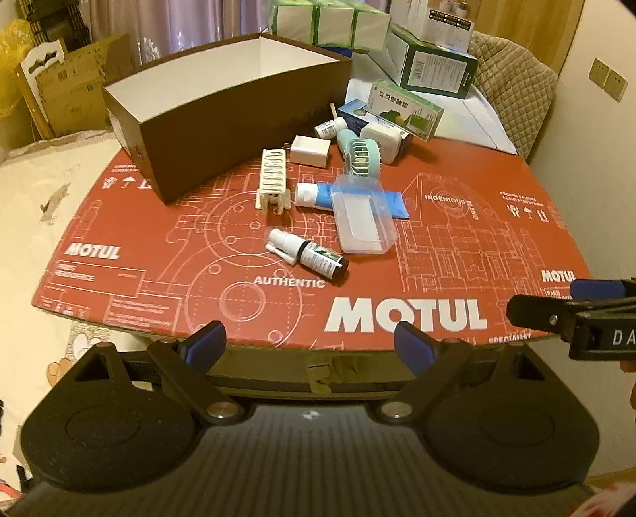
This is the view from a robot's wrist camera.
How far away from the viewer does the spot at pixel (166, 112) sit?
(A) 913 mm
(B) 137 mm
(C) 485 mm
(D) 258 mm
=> (D) 258 mm
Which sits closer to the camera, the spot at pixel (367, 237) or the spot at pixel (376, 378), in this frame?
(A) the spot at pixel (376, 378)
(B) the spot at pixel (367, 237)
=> (B) the spot at pixel (367, 237)
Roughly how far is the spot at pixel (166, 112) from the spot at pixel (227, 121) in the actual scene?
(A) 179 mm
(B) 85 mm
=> (B) 85 mm
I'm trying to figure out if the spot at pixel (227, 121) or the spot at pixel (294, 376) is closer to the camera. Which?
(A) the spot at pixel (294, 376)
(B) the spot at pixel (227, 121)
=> (B) the spot at pixel (227, 121)
